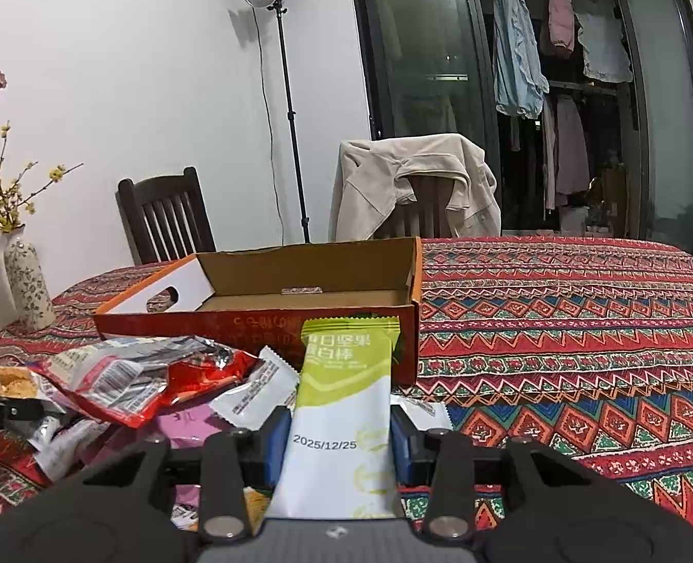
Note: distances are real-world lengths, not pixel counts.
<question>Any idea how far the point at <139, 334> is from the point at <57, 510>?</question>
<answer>Approximately 32.1 cm</answer>
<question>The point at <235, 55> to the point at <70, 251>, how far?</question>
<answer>Approximately 133.0 cm</answer>
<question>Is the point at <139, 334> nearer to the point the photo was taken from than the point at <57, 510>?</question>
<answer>No</answer>
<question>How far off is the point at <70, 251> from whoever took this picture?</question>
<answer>Approximately 74.8 cm</answer>
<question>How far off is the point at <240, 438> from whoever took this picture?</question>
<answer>Approximately 8.9 cm</answer>
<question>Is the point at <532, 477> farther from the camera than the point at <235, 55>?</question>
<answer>No</answer>
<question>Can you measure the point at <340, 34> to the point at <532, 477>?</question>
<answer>Approximately 215.3 cm</answer>
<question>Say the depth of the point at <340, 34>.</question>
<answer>Approximately 173.1 cm</answer>
